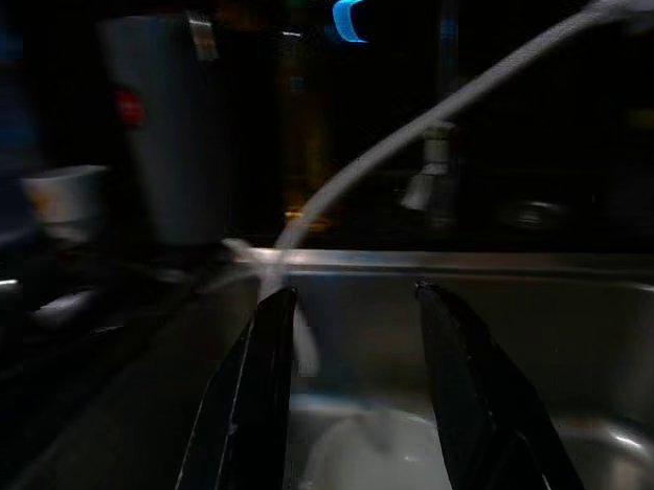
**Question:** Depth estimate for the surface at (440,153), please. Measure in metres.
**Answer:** roughly 0.423 m

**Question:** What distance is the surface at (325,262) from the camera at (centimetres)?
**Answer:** roughly 46.2 cm

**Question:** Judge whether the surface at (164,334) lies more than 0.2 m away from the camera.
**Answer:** yep

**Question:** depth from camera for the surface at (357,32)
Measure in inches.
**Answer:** roughly 18.3 in

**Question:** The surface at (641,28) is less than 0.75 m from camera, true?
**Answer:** yep

